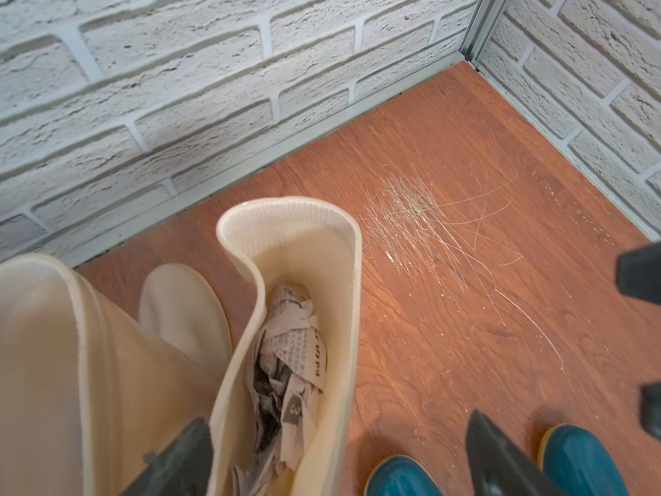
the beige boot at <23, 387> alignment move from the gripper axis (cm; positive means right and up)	-13.0, -2.2
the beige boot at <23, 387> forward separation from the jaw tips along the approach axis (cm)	3.1
